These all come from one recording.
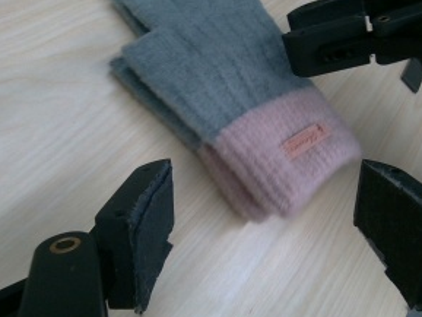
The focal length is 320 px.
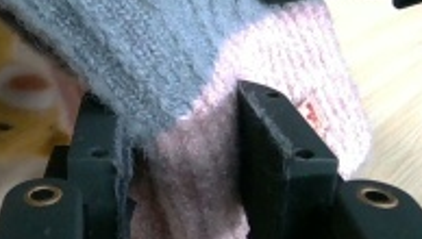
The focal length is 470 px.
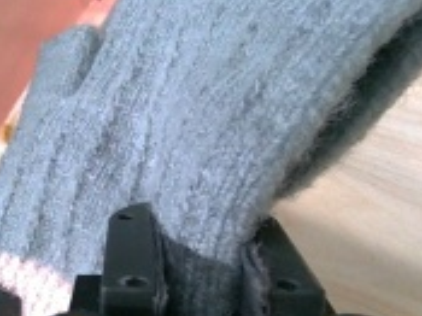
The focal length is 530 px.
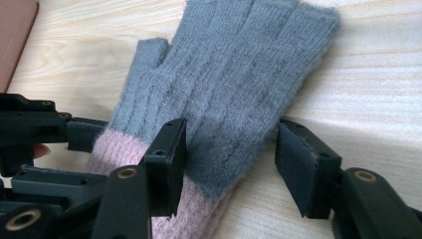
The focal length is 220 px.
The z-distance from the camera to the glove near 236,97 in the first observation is 7.2 inches.
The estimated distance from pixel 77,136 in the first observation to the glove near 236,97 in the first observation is 3.4 inches.
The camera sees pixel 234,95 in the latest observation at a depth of 4.3 inches.
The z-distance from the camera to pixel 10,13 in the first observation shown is 6.5 inches.
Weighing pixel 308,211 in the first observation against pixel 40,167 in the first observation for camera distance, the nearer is pixel 40,167 in the first observation.
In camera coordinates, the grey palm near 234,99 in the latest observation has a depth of 4.3 inches.
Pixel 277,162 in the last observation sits 3.6 inches from the camera.
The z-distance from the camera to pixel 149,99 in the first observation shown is 6.7 inches.
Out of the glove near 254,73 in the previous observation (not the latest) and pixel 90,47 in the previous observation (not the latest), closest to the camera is the glove near 254,73 in the previous observation (not the latest).
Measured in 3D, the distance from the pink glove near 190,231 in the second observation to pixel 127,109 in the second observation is 1.1 inches.
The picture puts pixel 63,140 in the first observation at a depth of 6.1 inches.
